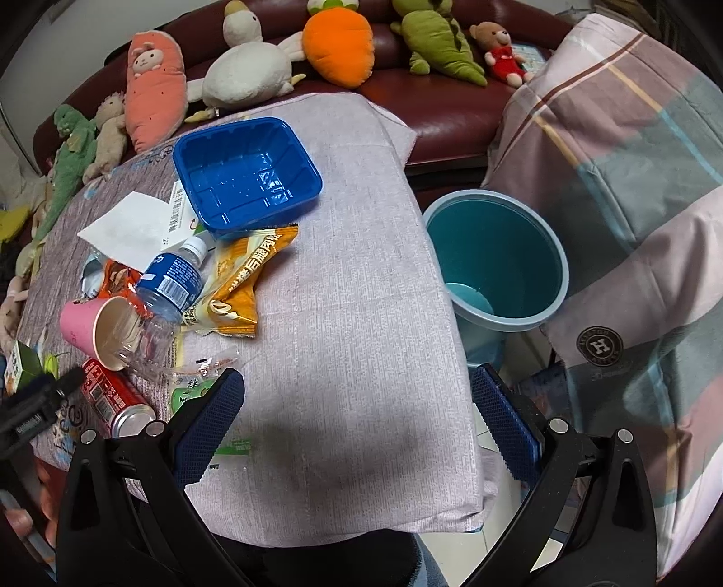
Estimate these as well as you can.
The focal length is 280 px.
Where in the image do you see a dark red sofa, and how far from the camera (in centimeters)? (452, 109), 57.2 centimetres
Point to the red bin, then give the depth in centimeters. Not found
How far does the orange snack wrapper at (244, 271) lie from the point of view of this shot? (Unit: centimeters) 21.0
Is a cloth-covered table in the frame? Yes
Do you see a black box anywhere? No
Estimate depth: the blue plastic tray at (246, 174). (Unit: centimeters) 29.3
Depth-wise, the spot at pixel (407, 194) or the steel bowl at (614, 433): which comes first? Not visible
